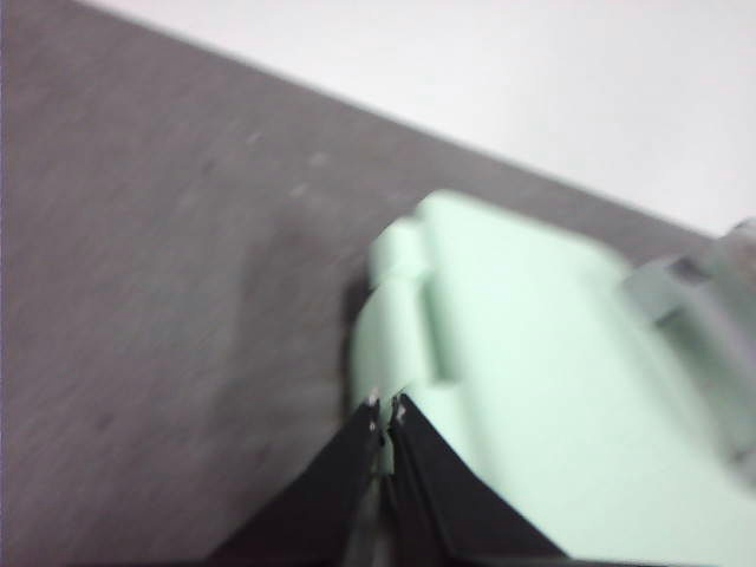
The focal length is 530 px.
How much does the wrist need to advance for the fingertips to be even with the flat cover located at <533, 390>? Answer in m.
About 0.100 metres.
teleop check: sideways distance from claw to the flat cover located at <533, 390>? Answer in m.
Right 0.063 metres.
